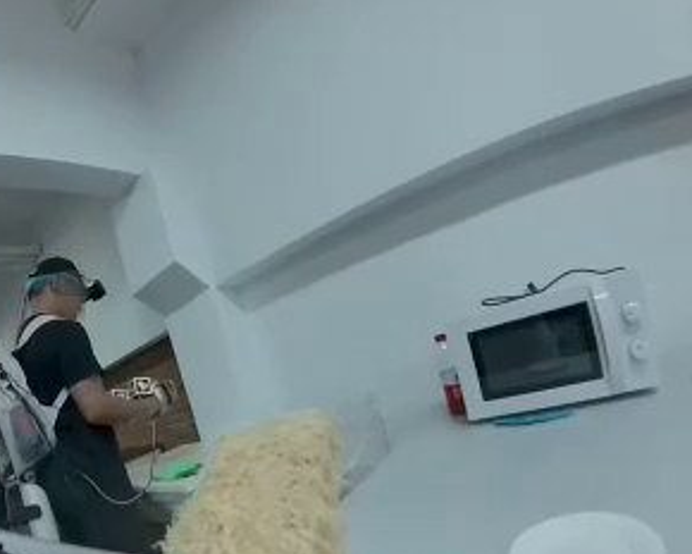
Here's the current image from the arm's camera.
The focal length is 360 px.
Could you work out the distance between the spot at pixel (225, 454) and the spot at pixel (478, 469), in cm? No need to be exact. about 59 centimeters
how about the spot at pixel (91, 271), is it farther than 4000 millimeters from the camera no
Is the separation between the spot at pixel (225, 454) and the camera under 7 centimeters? no
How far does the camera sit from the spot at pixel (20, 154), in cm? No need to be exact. about 115 centimeters
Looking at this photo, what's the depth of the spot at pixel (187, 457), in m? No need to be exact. about 1.29 meters
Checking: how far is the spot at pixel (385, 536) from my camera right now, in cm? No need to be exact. about 40 centimeters
